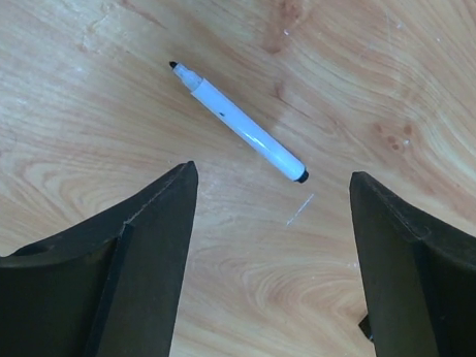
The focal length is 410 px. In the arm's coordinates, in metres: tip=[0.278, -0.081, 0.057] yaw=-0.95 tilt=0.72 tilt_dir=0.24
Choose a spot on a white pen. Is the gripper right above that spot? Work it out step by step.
White pen: at (203, 92)
Where the gripper would land: (242, 144)
Offset right in the picture: about -0.019 m
Offset up in the picture: about 0.027 m
Picture right, in the arm's axes = (cos(yaw), sin(yaw)) = (cos(-0.95), sin(-0.95)) = (0.582, -0.813)
Picture up, in the arm's axes = (-sin(yaw), cos(yaw)) = (0.813, 0.582)
Move = offset right * picture right + offset up * picture up = -0.019 * (0.582, -0.813) + 0.027 * (0.813, 0.582) = (0.011, 0.031) m
Target = tip + move = (0.278, -0.081) + (0.011, 0.031) = (0.289, -0.050) m
Distance to move = sqrt(0.011^2 + 0.031^2) = 0.033 m
Lined up (within 0.02 m)? 0.033 >= 0.02, so no
